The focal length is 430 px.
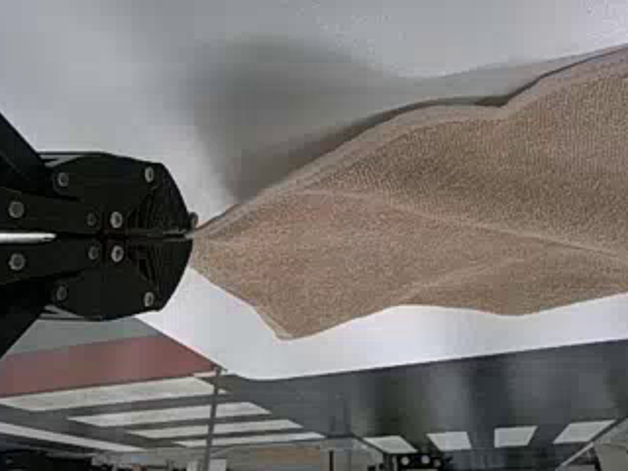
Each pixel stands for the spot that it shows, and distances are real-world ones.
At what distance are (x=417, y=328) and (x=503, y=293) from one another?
0.402 feet

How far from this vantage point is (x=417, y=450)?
283.96 inches

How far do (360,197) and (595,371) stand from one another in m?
4.185

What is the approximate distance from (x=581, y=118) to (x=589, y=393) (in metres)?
4.965

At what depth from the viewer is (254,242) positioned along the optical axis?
0.294m

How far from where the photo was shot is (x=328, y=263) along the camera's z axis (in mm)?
326

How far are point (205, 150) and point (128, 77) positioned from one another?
0.170 feet

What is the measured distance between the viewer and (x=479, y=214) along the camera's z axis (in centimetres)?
25.0

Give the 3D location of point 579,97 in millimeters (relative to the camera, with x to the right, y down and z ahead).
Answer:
(128, -67, 197)

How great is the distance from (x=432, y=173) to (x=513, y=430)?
6879 millimetres

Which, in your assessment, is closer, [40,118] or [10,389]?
[40,118]

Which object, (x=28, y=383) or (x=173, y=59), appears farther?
(x=28, y=383)

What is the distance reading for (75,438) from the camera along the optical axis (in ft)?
19.293

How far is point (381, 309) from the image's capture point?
368 mm

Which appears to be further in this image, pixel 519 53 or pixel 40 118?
pixel 40 118

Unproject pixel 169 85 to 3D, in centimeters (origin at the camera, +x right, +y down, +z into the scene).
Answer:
(-6.7, -7.0, 20.1)

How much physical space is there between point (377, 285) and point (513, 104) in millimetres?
184

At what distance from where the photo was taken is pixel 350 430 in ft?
18.395

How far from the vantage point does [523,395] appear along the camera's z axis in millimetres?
4142

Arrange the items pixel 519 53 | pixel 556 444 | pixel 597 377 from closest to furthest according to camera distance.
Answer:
1. pixel 519 53
2. pixel 597 377
3. pixel 556 444

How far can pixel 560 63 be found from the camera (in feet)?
0.605

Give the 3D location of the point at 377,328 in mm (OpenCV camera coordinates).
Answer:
(68, 98, 446)

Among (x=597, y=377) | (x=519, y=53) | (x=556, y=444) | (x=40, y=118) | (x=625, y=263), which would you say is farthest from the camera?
(x=556, y=444)
